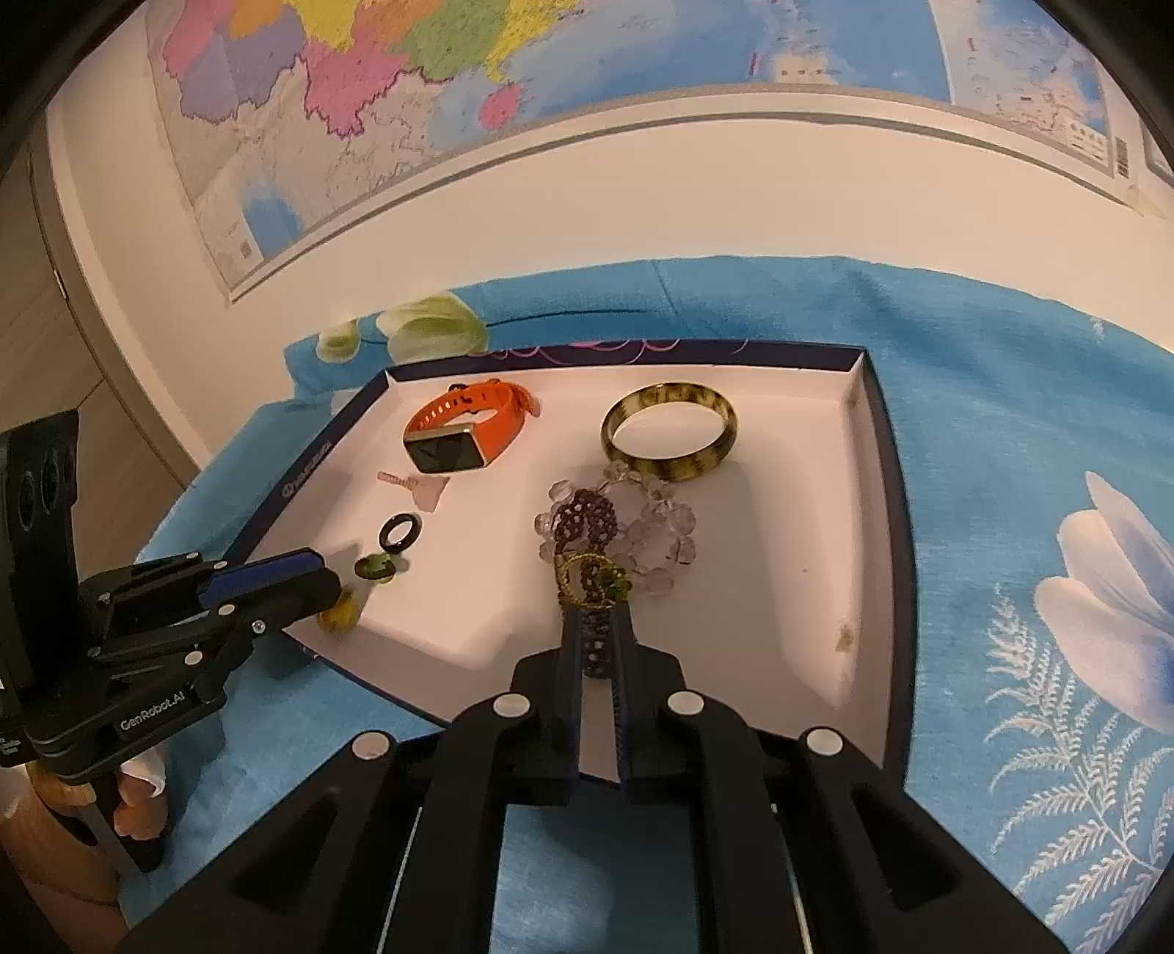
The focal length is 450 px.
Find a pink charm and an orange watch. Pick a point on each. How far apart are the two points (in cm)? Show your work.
Pink charm: pixel (425, 488), depth ≈ 21.7 cm
Orange watch: pixel (438, 445), depth ≈ 21.0 cm
Difference across the image ≈ 2.2 cm
Depth difference = 21.7 − 21.0 = 0.7 cm
Total distance = √(difference across the image² + depth difference²) = √(2.2² + 0.7²) = 2.3 cm
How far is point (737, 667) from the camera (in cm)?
12.4
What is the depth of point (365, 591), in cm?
18.4
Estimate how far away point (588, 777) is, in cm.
10.9
